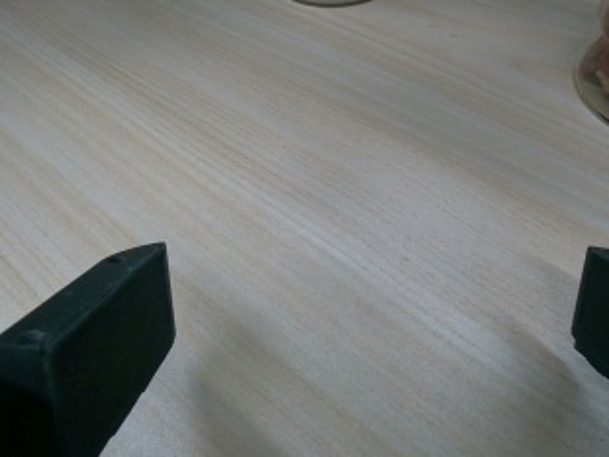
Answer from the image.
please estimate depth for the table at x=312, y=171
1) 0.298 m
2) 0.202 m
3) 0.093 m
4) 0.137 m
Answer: 4)
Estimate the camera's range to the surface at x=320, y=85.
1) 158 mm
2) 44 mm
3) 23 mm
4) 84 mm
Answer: 1)
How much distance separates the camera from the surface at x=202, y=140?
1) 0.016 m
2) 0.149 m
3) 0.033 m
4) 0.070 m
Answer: 2)
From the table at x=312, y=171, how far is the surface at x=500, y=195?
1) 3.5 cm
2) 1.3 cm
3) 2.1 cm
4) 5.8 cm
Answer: 4)
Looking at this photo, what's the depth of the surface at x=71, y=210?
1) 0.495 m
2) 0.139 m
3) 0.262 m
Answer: 2)
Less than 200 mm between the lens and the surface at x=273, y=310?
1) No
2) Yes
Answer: 2)
